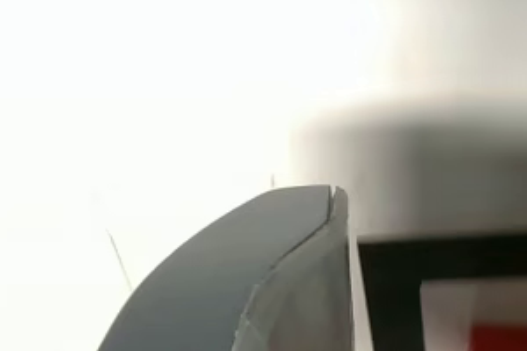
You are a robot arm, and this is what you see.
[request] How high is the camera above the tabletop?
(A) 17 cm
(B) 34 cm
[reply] (A)
